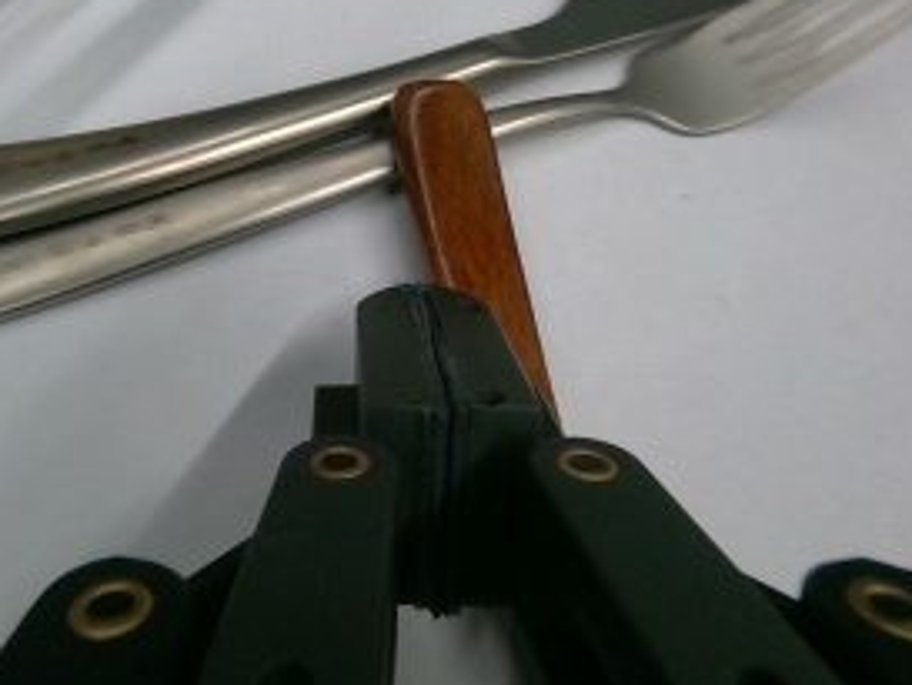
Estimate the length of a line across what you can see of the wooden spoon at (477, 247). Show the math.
Physical span ≈ 1.3 cm
Edges: (429, 259), (517, 238)
Span in pixels = √((517 − 429)² + (259 − 238)²) = 90 px
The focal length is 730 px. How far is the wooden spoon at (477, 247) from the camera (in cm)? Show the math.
Depth = focal length × physical span / span in pixels = 730 × 1.3 / 90 = 10.5 cm
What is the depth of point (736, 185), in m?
0.14
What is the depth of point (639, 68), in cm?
14.7
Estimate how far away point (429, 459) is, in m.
0.07
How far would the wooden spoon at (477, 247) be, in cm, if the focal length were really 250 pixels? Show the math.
Depth = focal length × physical span / span in pixels = 250 × 1.3 / 90 = 3.6 cm
